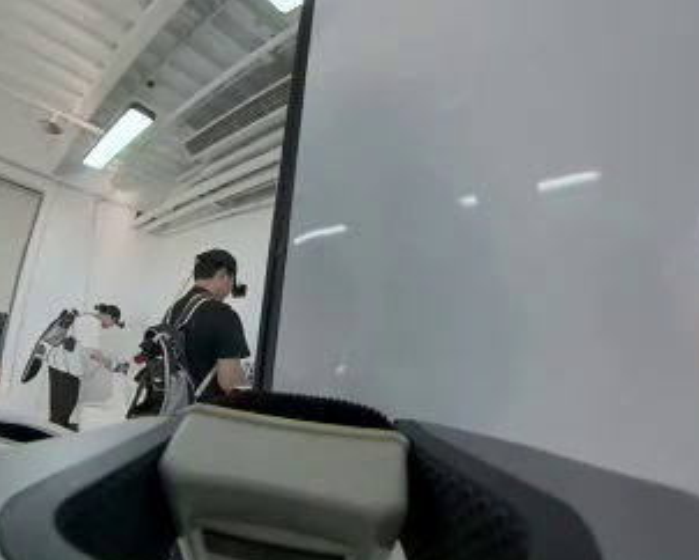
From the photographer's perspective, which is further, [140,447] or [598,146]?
[598,146]

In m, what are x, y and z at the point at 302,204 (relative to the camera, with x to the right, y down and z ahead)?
(-0.038, -0.061, 0.278)

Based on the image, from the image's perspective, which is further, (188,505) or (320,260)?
(320,260)

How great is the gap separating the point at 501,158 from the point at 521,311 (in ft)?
0.293

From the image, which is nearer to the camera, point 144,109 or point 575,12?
point 575,12

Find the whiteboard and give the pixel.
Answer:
(658,200)

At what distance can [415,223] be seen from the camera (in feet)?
0.726

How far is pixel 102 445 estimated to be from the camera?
0.204 ft

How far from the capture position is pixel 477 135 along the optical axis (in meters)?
0.208

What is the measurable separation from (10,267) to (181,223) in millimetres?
2015

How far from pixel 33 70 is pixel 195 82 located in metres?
1.272

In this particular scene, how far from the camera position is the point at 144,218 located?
11.375ft

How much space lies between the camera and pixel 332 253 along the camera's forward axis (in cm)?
25.2

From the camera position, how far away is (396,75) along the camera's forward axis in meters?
0.254

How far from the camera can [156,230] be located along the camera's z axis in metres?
3.843

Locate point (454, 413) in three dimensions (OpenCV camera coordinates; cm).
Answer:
(5.7, 7.1, 18.4)

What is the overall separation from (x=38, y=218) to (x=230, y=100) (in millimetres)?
2736

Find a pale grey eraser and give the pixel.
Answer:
[281, 482]

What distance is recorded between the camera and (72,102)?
6.689 feet
